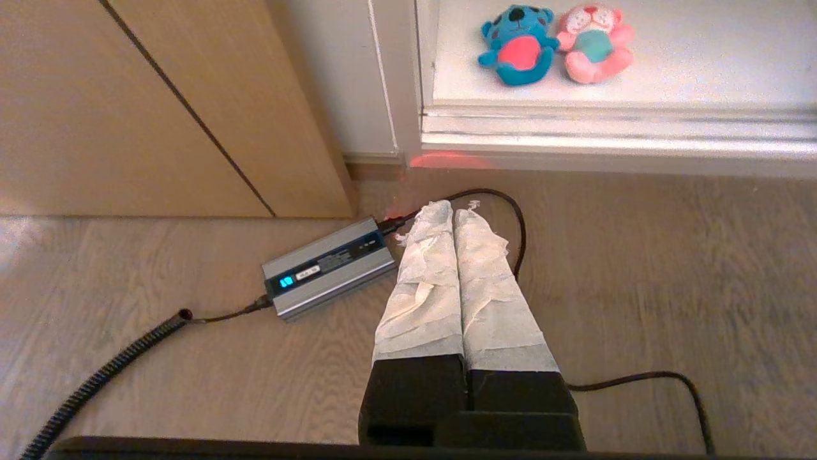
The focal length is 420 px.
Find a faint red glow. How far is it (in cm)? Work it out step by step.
Position in the image: (447, 160)
Edge pixels: (411, 159), (481, 159)
Apparent span = 481 - 411 = 70 px
Real span ≈ 14.4 cm
Distance from the camera = focal length × real span / apparent span = 420 × 14.4 / 70 = 86.4 cm
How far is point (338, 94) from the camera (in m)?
0.69
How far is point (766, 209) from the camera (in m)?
0.78
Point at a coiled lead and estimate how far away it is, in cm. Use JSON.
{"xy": [96, 377], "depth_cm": 73.4}
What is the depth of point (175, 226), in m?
0.87
